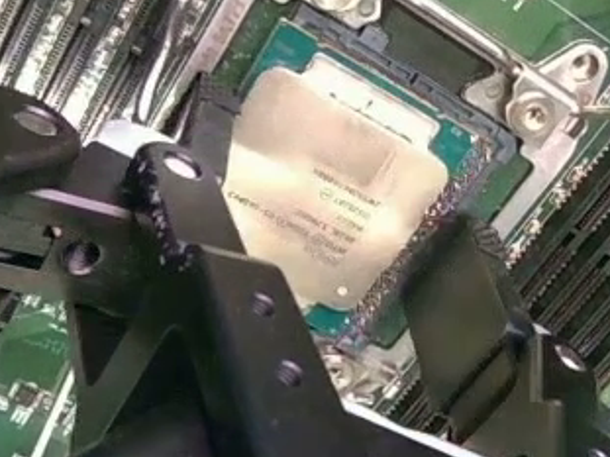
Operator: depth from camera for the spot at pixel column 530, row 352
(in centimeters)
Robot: 12.3
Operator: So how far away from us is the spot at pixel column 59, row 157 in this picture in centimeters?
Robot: 10.2
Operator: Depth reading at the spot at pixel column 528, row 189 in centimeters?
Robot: 16.3
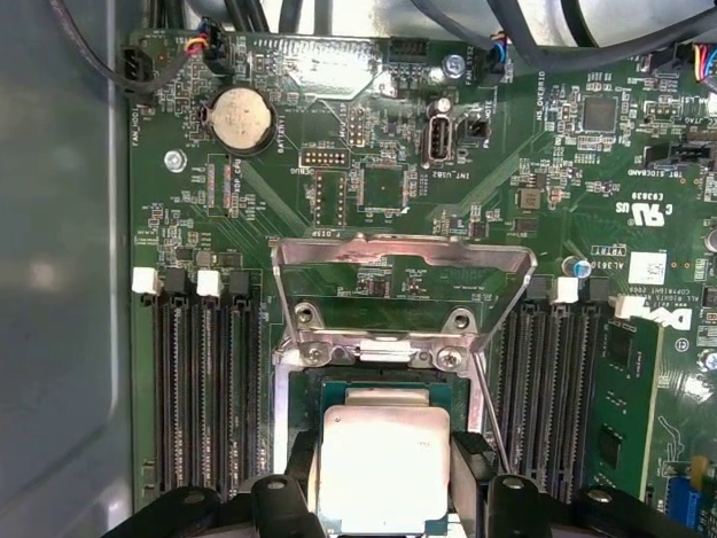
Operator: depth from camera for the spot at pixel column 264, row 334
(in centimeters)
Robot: 16.4
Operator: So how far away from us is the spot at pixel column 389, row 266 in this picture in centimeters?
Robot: 16.4
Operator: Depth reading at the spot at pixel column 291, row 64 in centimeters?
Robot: 15.8
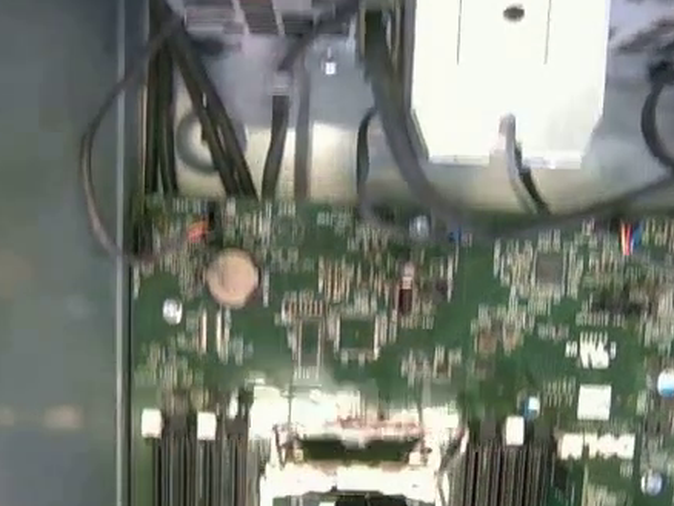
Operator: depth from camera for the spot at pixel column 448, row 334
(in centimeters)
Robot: 24.3
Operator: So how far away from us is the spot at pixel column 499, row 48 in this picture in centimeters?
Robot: 15.5
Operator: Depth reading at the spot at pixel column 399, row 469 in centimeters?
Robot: 24.0
